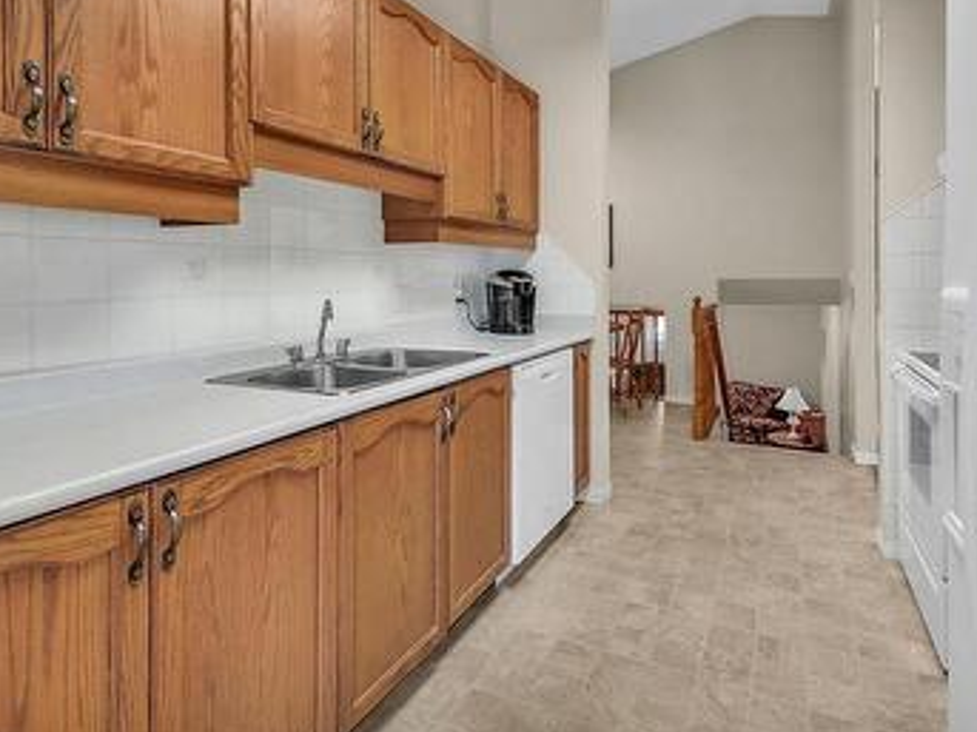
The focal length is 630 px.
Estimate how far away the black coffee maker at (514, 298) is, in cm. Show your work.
Endpoints: (510, 268), (510, 335)
Real size ~ 31.5 cm
Size in the image = 335 - 268 = 67 px
Distance = focal length * real size / size in the image = 630 * 31.5 / 67 = 296.2 cm
